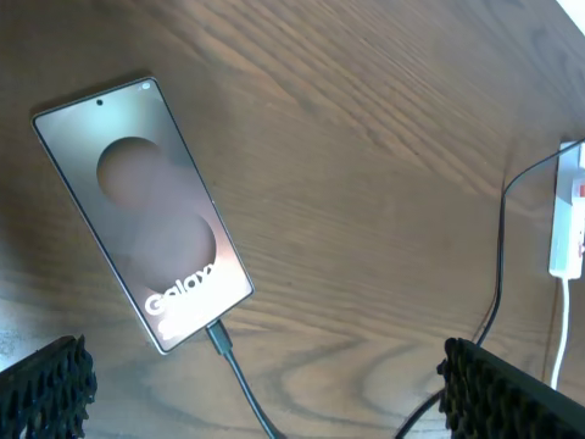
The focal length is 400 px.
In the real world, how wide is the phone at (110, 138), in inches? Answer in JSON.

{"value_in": 3}

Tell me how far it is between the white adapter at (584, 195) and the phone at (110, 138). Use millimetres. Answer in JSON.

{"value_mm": 631}

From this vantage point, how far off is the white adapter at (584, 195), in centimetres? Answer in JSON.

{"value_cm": 56}

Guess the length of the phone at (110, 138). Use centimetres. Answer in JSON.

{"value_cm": 16}

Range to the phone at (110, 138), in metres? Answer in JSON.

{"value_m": 0.24}

